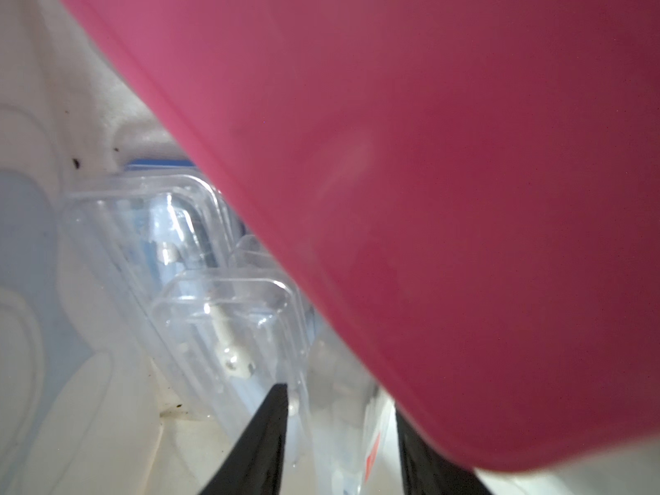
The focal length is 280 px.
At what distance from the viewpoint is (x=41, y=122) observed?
0.091 meters

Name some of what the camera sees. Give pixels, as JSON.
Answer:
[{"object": "pink case", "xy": [496, 172]}]

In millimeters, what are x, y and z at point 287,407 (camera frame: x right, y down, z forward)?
(-14, 50, 94)

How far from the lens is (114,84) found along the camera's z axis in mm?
94

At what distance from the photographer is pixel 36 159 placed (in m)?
0.092

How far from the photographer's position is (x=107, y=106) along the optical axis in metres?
0.097

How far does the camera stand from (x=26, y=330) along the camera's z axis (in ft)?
0.316

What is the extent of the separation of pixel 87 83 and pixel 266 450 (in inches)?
4.78

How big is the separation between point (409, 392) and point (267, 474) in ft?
0.158

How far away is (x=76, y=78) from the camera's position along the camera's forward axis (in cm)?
9.3

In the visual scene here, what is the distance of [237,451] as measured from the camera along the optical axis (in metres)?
0.068

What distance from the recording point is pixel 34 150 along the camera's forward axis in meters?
0.091

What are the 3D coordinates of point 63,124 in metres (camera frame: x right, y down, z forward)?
(-0.091, -0.039, 0.095)
